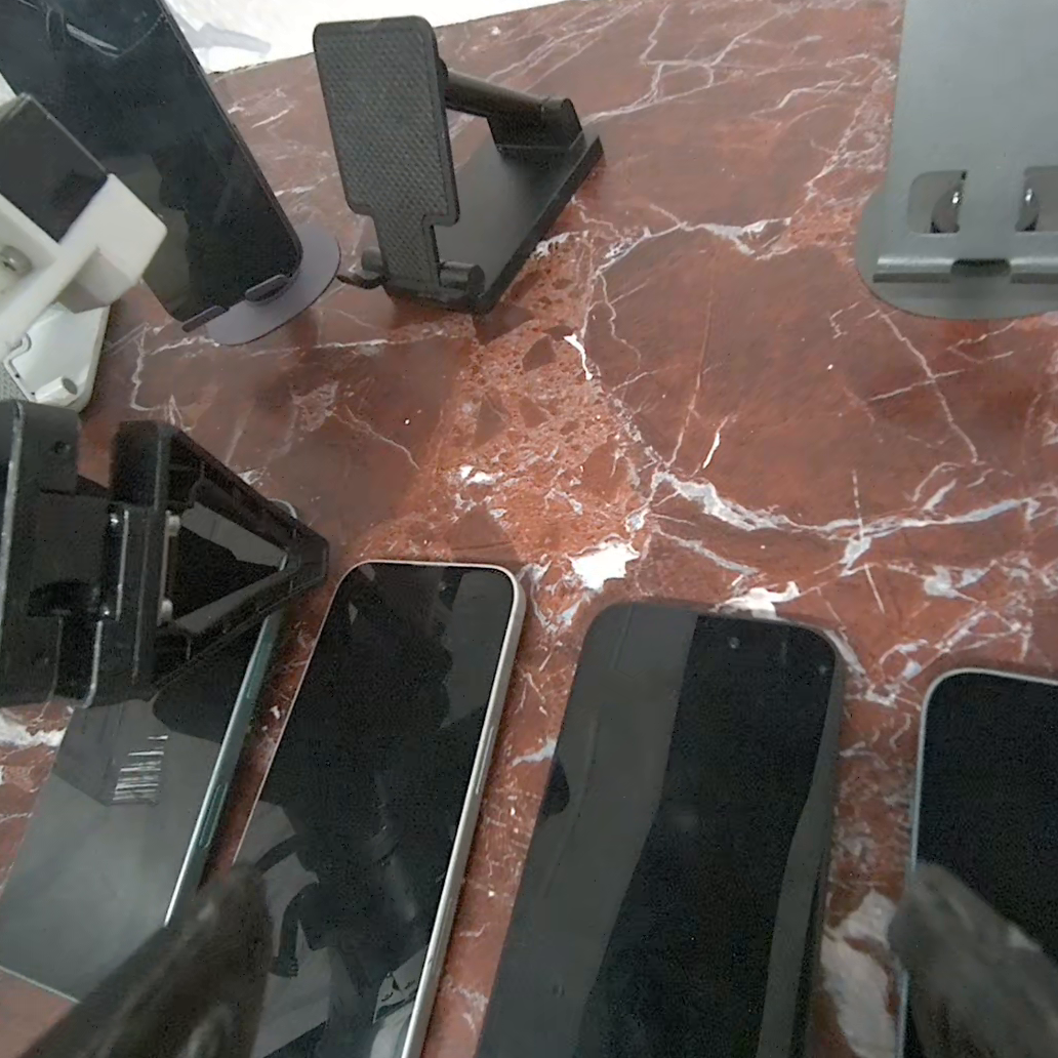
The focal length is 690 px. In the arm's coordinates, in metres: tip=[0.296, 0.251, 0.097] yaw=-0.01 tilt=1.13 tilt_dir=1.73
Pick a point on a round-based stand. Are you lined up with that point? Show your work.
Round-based stand: at (261, 324)
Spot straight below the gripper: (687, 957)
Gap right in the picture ≈ -0.195 m
Gap up in the picture ≈ 0.271 m
Picture right, in the arm's axes = (cos(yaw), sin(yaw)) = (cos(-0.01), sin(-0.01)) = (1.000, -0.010)
Picture up, in the arm's axes = (-sin(yaw), cos(yaw)) = (0.010, 1.000)
Move = gap right × picture right + gap up × picture up = -0.195 × (1.000, -0.010) + 0.271 × (0.010, 1.000) = (-0.192, 0.273) m
Goal = tip + move = (0.296, 0.251) + (-0.192, 0.273) = (0.104, 0.524) m
Length of the move = √((-0.192)² + 0.273²) = 0.334 m
Lined up (within 0.02 m)? 0.334 ≥ 0.02, so no
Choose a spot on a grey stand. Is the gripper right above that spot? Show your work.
Grey stand: at (992, 226)
Spot straight below the gripper: (687, 957)
Gap right in the picture ≈ 0.114 m
Gap up in the picture ≈ 0.164 m
Picture right, in the arm's axes = (cos(yaw), sin(yaw)) = (cos(-0.01), sin(-0.01)) = (1.000, -0.010)
Picture up, in the arm's axes = (-sin(yaw), cos(yaw)) = (0.010, 1.000)
Move = gap right × picture right + gap up × picture up = 0.114 × (1.000, -0.010) + 0.164 × (0.010, 1.000) = (0.116, 0.163) m
Goal = tip + move = (0.296, 0.251) + (0.116, 0.163) = (0.412, 0.414) m
Length of the move = √(0.116² + 0.163²) = 0.200 m
Lined up (within 0.02 m)? 0.200 ≥ 0.02, so no
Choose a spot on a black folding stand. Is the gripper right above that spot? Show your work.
Black folding stand: at (391, 140)
Spot straight below the gripper: (687, 957)
Gap right in the picture ≈ -0.079 m
Gap up in the picture ≈ 0.260 m
Picture right, in the arm's axes = (cos(yaw), sin(yaw)) = (cos(-0.01), sin(-0.01)) = (1.000, -0.010)
Picture up, in the arm's axes = (-sin(yaw), cos(yaw)) = (0.010, 1.000)
Move = gap right × picture right + gap up × picture up = -0.079 × (1.000, -0.010) + 0.260 × (0.010, 1.000) = (-0.076, 0.261) m
Goal = tip + move = (0.296, 0.251) + (-0.076, 0.261) = (0.220, 0.512) m
Length of the move = √((-0.076)² + 0.261²) = 0.272 m
Lined up (within 0.02 m)? 0.272 ≥ 0.02, so no
